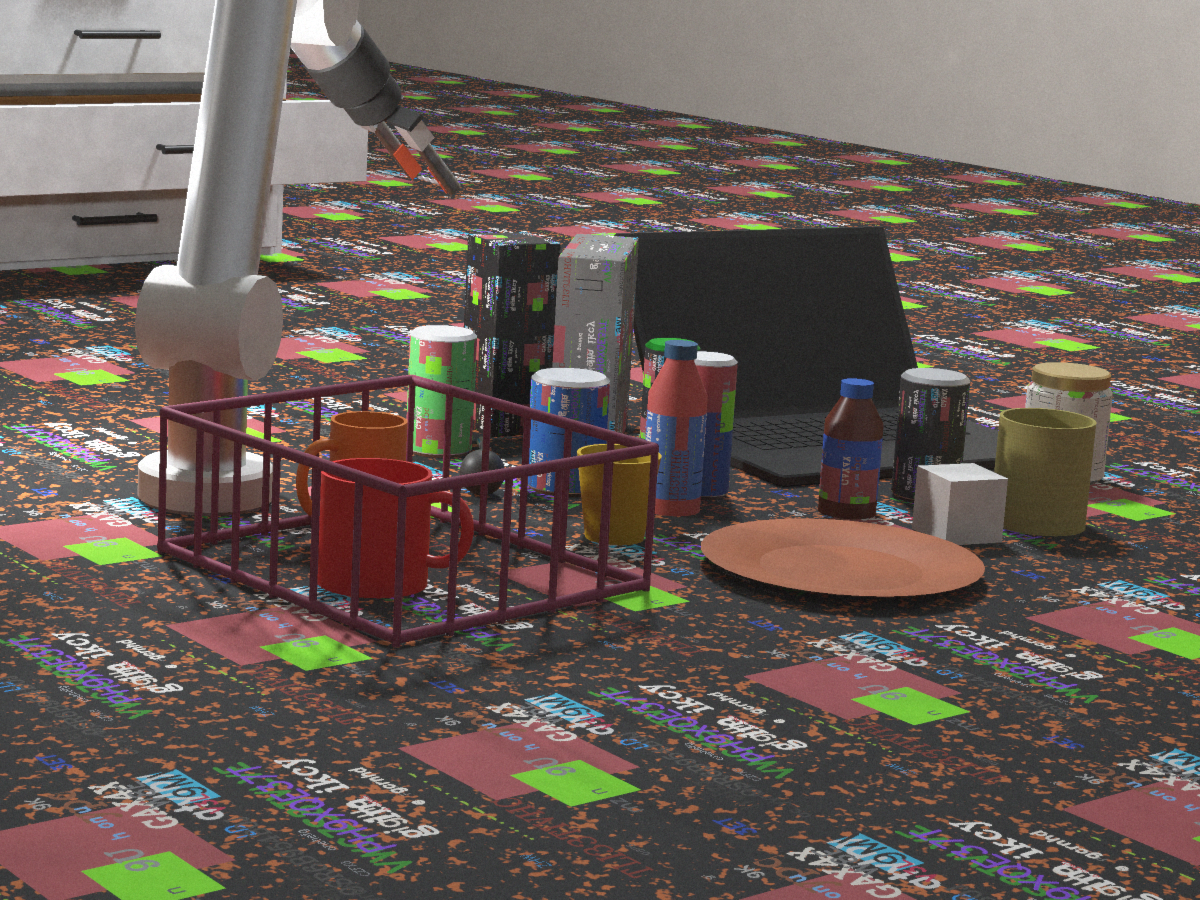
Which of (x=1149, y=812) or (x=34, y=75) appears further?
(x=34, y=75)

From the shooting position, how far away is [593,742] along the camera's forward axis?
5.744 ft

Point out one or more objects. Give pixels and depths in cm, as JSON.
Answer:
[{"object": "laptop", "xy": [787, 333], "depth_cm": 279.5}, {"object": "bottle", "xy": [678, 429], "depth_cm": 234.1}]

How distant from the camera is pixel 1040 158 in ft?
17.005

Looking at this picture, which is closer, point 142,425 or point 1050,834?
point 1050,834

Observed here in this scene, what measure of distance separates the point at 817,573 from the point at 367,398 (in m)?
0.426

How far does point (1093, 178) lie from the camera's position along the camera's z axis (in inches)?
200.08

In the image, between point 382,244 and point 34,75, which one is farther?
point 382,244

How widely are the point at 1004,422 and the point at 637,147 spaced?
2.972 metres

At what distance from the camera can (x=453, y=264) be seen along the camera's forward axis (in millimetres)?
3685

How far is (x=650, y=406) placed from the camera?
2353mm

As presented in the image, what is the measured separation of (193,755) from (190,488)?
0.605 metres

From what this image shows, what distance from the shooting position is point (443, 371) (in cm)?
250.4

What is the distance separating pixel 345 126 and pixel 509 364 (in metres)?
0.920

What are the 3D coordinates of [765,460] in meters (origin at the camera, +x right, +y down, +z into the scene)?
(0.164, 0.010, 2.547)

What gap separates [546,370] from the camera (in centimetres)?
242.7

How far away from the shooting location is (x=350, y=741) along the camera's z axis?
172.5cm

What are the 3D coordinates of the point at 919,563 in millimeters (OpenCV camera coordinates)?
(277, 99, 2230)
